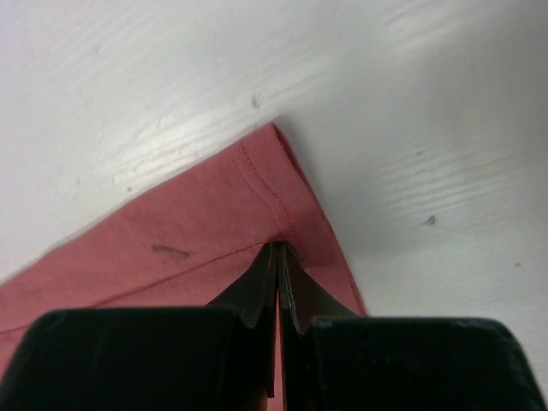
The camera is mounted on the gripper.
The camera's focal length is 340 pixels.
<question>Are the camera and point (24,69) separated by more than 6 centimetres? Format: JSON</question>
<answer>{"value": true}</answer>
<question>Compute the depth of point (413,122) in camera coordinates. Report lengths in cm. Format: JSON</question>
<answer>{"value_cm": 12}</answer>
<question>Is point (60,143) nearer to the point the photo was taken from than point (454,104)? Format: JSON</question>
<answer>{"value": false}</answer>
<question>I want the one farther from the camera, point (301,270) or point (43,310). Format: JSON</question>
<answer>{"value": "point (43,310)"}</answer>
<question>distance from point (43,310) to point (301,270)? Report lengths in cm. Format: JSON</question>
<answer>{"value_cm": 17}</answer>
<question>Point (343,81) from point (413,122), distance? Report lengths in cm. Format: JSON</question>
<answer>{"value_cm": 3}</answer>
